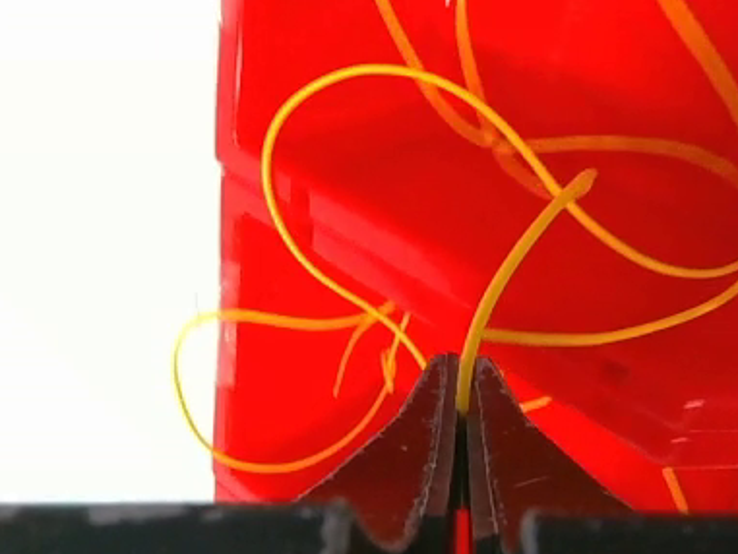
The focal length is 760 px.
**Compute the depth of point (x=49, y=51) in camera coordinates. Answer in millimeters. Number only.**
438

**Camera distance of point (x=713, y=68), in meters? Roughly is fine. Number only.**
0.19

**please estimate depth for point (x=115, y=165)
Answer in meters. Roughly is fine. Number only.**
0.43

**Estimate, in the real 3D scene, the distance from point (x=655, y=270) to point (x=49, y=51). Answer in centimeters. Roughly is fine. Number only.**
37

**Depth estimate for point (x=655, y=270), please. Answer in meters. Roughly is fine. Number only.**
0.18

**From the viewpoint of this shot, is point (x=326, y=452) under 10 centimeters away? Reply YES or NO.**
NO

